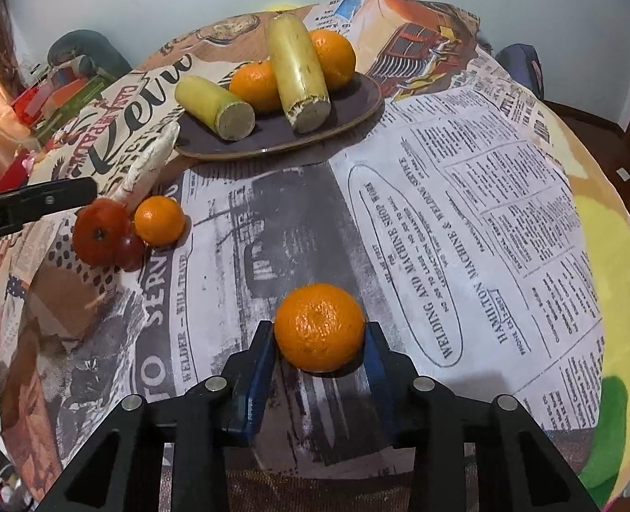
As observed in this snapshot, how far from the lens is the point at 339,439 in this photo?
102mm

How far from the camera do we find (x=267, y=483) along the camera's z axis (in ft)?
0.299

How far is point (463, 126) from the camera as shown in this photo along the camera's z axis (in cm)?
18.7

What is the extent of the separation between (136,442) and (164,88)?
1.502 feet

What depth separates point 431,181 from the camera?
0.550ft

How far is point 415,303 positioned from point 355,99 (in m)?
0.189

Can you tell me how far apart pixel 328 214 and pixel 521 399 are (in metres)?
0.144

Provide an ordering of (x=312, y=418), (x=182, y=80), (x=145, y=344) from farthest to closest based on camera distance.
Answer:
(x=182, y=80) → (x=145, y=344) → (x=312, y=418)

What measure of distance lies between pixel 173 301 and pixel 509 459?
162 mm

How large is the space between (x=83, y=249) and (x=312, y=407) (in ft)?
0.579

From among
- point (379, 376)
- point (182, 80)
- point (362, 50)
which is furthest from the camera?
point (362, 50)

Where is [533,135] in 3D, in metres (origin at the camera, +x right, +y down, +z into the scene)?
(0.188, -0.105, 0.175)

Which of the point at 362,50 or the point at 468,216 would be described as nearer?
the point at 468,216

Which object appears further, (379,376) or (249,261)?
(249,261)

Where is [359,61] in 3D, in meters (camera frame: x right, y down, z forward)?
(0.053, -0.231, 0.279)

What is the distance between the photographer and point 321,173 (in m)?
0.184

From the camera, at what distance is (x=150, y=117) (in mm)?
315

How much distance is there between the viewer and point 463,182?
0.162 meters

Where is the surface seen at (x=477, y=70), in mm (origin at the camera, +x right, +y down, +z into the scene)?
(198, -228, 252)

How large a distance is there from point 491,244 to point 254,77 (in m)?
0.222

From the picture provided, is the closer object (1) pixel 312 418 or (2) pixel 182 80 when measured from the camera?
(1) pixel 312 418

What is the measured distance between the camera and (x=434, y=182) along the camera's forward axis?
0.166 meters

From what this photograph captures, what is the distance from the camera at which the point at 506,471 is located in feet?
0.130
